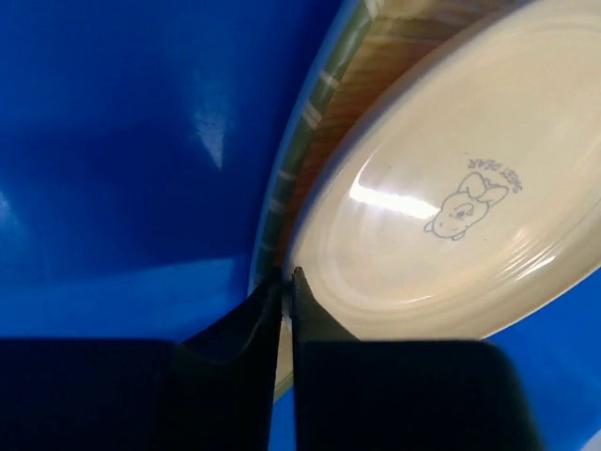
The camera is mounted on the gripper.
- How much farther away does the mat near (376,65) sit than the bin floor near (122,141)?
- 2.0 cm
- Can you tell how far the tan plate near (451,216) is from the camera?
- 16.4 cm
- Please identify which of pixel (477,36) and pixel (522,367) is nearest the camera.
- Pixel (477,36)
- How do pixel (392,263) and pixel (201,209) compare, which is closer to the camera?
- Pixel (201,209)
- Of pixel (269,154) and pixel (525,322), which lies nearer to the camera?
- Pixel (269,154)
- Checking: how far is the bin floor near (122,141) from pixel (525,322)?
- 33.7 cm
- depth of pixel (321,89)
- 11.1 cm
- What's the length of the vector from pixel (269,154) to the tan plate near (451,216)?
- 9.0 cm
